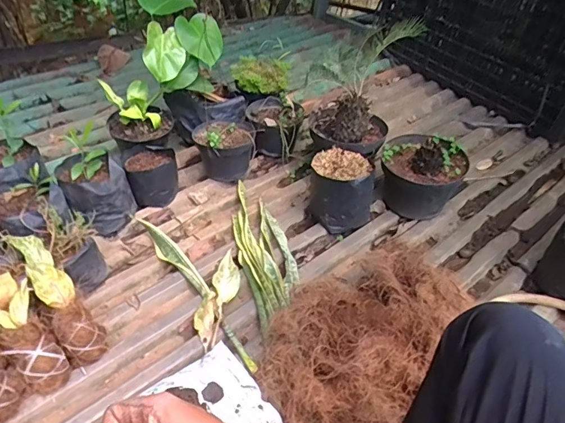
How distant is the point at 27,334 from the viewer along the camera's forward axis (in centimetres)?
76.0

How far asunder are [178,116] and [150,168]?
245 mm

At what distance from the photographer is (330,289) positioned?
894mm

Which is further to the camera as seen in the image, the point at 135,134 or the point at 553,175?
the point at 553,175

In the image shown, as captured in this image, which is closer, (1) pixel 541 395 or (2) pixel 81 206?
(1) pixel 541 395

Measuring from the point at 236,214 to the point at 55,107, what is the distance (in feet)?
2.65

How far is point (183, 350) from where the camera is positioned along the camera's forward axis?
0.87m

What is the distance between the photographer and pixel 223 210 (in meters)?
1.19

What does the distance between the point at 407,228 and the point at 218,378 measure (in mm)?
628

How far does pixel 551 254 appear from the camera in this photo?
95.6cm

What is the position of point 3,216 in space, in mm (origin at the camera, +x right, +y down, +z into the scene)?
(-593, 11, 958)

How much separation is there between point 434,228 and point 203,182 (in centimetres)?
63.2

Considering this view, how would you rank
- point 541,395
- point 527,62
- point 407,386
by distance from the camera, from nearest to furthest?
point 541,395 < point 407,386 < point 527,62

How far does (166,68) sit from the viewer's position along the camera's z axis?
1.16 metres

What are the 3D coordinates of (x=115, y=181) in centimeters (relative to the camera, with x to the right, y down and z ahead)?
(-39.4, -7.1, 106.0)

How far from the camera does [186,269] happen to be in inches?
39.11

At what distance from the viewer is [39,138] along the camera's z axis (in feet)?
4.43

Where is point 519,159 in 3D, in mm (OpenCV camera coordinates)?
(789, -175, 1497)

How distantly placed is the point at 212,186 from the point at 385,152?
476 mm

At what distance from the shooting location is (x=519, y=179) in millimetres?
1367

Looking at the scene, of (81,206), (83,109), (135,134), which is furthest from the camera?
(83,109)

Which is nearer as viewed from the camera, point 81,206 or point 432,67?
point 81,206

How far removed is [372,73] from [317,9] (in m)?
0.83
